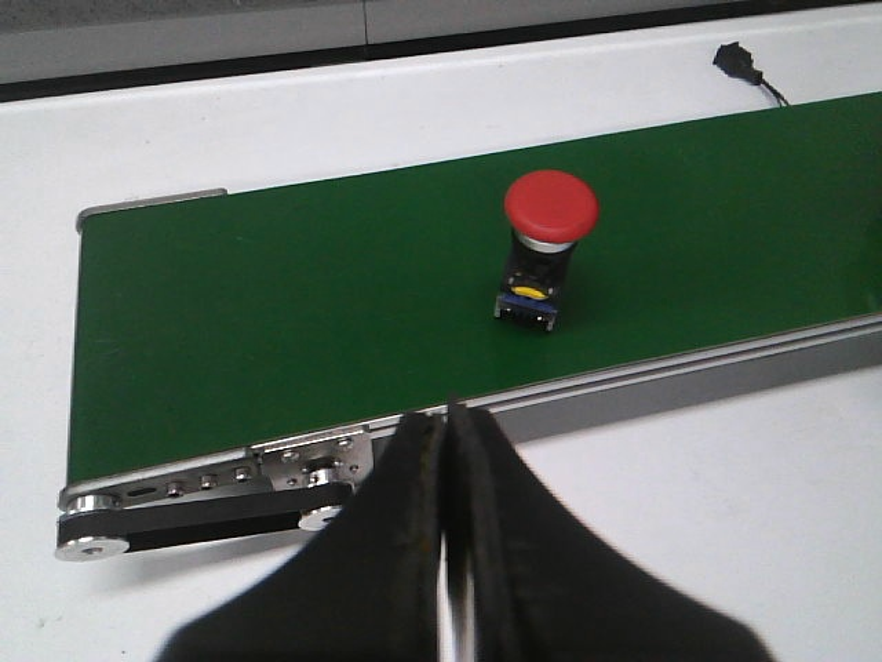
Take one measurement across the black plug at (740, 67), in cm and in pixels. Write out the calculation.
Actual span ≈ 4.3 cm
Opposite edges: (720, 47), (758, 85)
Apparent span = √((758 − 720)² + (85 − 47)²) = 54 px
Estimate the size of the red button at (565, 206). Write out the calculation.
Actual span ≈ 3.6 cm
Opposite edges: (505, 206), (598, 206)
Apparent span = 598 − 505 = 93 px
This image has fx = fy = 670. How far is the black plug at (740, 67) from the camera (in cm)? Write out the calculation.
Distance = focal length × actual span ÷ apparent span = 670 × 4.3 ÷ 54 = 53.4 cm
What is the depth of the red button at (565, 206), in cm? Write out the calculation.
Distance = focal length × actual span ÷ apparent span = 670 × 3.6 ÷ 93 = 25.9 cm
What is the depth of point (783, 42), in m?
0.571
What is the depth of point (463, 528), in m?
0.102
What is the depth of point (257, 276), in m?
0.345
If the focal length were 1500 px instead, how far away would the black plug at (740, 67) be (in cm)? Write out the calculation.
Distance = focal length × actual span ÷ apparent span = 1500 × 4.3 ÷ 54 = 119.4 cm
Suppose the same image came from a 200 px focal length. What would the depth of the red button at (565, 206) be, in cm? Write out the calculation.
Distance = focal length × actual span ÷ apparent span = 200 × 3.6 ÷ 93 = 7.7 cm
